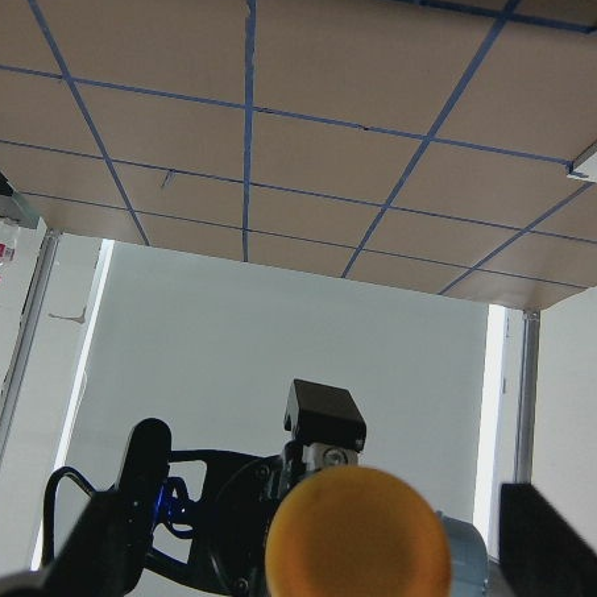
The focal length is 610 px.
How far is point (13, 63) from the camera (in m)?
0.791
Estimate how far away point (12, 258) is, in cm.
153.2
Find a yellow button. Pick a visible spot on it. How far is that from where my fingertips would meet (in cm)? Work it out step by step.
Where the fingertips would meet: at (308, 501), depth ≈ 16.0 cm
Yellow button: at (353, 531), depth ≈ 15.9 cm
Forward = object depth - fingertip depth = 15.9 - 16.0 = -0.1 cm
Right of the fingertips ≈ 1.2 cm
Down from the fingertips ≈ 0.7 cm
Total distance = √(forward² + right² + down²) = √((-0.1)² + 1.2² + 0.7²) = 1.4 cm
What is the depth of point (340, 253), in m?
1.317
